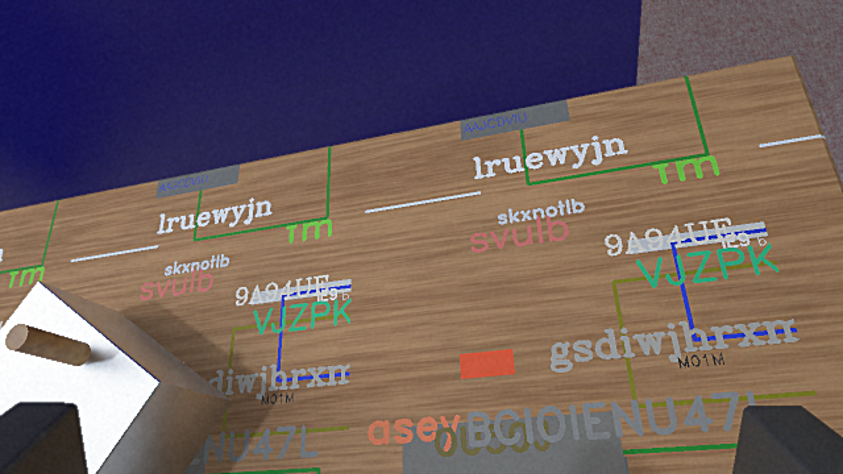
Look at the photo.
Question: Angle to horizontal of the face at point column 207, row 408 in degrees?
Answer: roughly 90 deg

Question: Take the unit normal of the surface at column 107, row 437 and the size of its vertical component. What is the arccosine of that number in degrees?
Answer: roughly 0 deg

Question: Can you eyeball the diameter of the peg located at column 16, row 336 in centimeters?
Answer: roughly 0.9 centimetres

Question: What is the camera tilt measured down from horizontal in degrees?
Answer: roughly 61 deg

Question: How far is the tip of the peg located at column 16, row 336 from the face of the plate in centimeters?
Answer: roughly 2.6 centimetres

